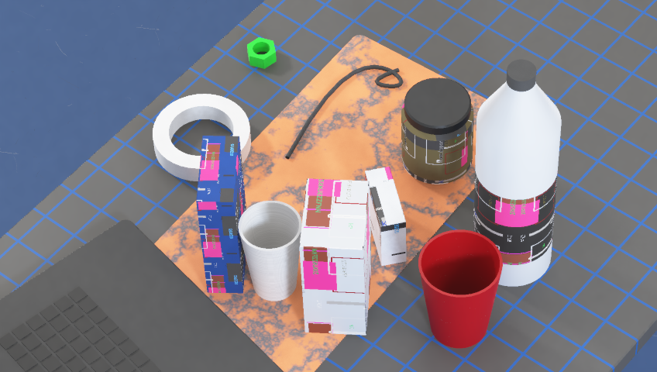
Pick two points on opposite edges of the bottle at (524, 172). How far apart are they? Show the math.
Actual size ≈ 8.7 cm
Endpoints: (475, 171), (557, 174)
Size in pixels = √((557 − 475)² + (174 − 171)²) = 82 px
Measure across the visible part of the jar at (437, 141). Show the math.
Actual size ≈ 12.3 cm
Endpoints: (437, 77), (437, 184)
Size in pixels = 184 − 77 = 107 px
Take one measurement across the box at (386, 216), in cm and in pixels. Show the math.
Actual size ≈ 10.7 cm
Endpoints: (377, 169), (395, 263)
Size in pixels = √((395 − 377)² + (263 − 169)²) = 96 px
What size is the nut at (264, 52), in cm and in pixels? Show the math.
Actual size ≈ 3.3 cm
Endpoints: (248, 54), (275, 51)
Size in pixels = √((275 − 248)² + (54 − 51)²) = 27 px
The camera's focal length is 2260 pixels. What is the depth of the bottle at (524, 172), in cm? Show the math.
Distance from the camera = focal length × actual size / size in pixels = 2260 × 8.7 / 82 = 239.8 cm
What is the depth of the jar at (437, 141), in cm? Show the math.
Distance from the camera = focal length × actual size / size in pixels = 2260 × 12.3 / 107 = 259.8 cm
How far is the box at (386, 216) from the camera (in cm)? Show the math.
Distance from the camera = focal length × actual size / size in pixels = 2260 × 10.7 / 96 = 251.9 cm
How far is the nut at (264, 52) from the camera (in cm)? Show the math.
Distance from the camera = focal length × actual size / size in pixels = 2260 × 3.3 / 27 = 276.2 cm
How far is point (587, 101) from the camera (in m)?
2.667
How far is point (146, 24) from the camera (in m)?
3.859
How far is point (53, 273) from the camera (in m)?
2.517
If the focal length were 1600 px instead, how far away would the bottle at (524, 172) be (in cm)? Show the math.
Distance from the camera = focal length × actual size / size in pixels = 1600 × 8.7 / 82 = 169.8 cm
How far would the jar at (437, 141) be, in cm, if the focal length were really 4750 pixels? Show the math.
Distance from the camera = focal length × actual size / size in pixels = 4750 × 12.3 / 107 = 546.0 cm
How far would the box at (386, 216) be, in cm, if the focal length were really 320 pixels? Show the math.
Distance from the camera = focal length × actual size / size in pixels = 320 × 10.7 / 96 = 35.7 cm
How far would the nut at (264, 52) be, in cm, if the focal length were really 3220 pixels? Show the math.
Distance from the camera = focal length × actual size / size in pixels = 3220 × 3.3 / 27 = 393.6 cm
